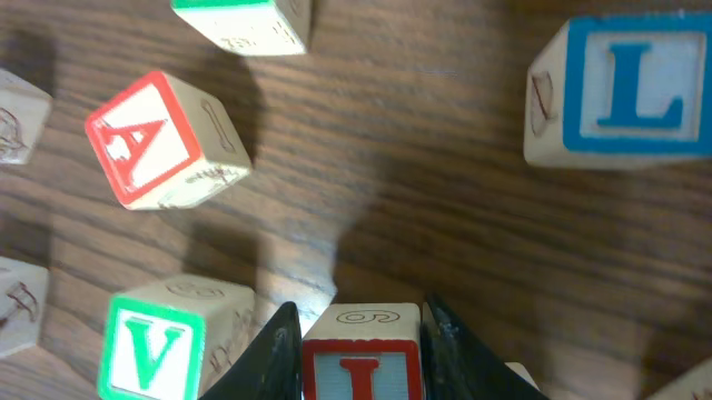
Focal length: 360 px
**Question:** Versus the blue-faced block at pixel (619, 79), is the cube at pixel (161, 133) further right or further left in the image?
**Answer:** Left

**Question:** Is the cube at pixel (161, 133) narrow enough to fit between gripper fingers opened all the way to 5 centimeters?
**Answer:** Yes

